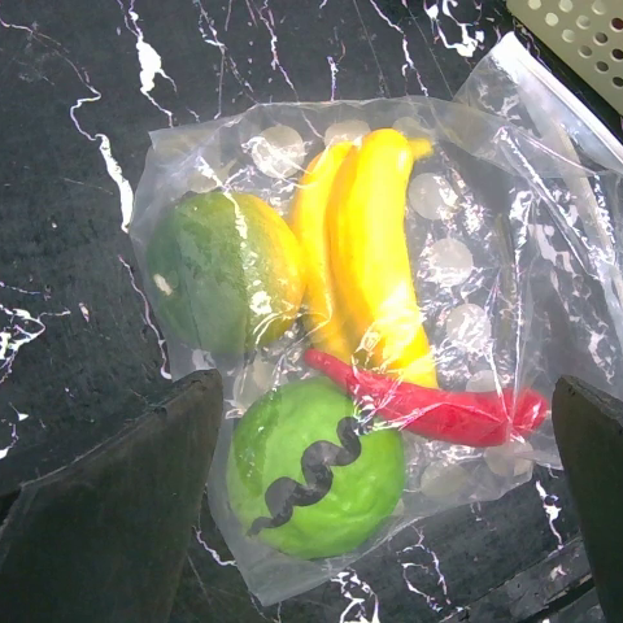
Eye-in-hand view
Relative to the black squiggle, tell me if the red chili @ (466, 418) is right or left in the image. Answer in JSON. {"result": "right"}
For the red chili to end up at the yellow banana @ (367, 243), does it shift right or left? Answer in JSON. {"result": "left"}
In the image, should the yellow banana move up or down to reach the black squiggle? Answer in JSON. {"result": "down"}
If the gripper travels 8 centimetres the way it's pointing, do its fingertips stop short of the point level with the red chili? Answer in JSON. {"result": false}
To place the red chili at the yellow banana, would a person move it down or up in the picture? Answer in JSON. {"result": "up"}
